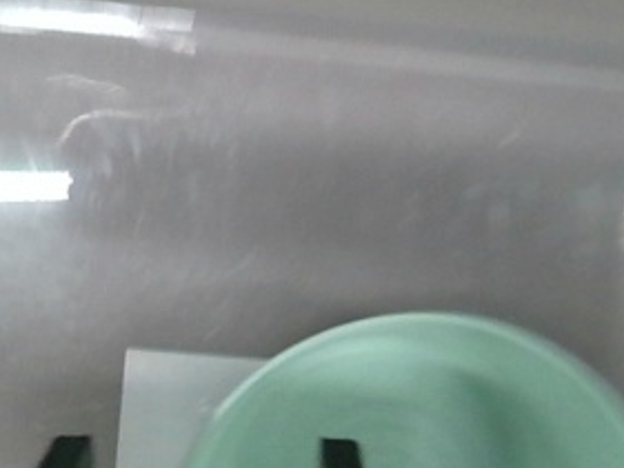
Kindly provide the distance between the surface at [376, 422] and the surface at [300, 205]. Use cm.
6.7 centimeters
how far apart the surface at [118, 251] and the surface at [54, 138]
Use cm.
3.7 centimeters
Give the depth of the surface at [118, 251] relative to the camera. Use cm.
24.2 centimeters
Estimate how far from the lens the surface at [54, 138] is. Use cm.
23.8 centimeters
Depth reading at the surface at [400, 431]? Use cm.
25.4 centimeters
